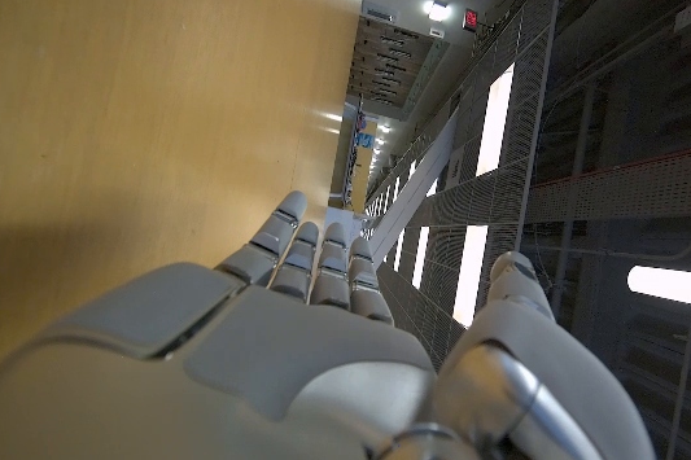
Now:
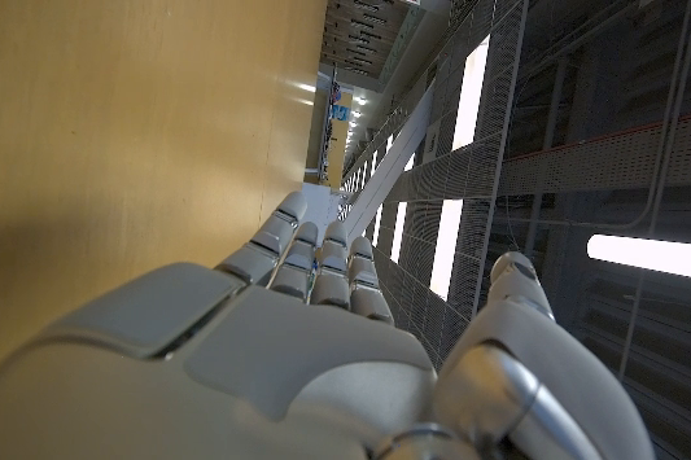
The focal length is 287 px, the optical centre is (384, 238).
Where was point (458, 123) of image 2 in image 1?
[481, 149]
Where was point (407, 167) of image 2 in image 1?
[430, 192]
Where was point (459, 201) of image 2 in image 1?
[484, 227]
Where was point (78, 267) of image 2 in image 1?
[44, 319]
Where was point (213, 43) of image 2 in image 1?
[235, 64]
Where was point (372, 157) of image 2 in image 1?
[395, 182]
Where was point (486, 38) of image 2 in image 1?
[511, 66]
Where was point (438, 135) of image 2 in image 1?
[462, 161]
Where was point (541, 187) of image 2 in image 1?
[572, 214]
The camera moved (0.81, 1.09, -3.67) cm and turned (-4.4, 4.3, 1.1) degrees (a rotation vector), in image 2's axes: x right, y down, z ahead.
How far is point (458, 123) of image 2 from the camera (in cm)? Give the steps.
Match in image 1: (481, 149)
Lens distortion: small, but non-square pixels can throw off triangulation
Estimated depth ≈ 441.8 cm
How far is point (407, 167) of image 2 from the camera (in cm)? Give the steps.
Match in image 1: (430, 192)
Lens distortion: small
With the camera's turn undone = (430, 192) rotated by (4.4, -4.3, -1.1) degrees = (408, 169)
Disparity in y = 169 - 167 = 2 px, too small to triangulate
Estimated depth ≈ 691.8 cm
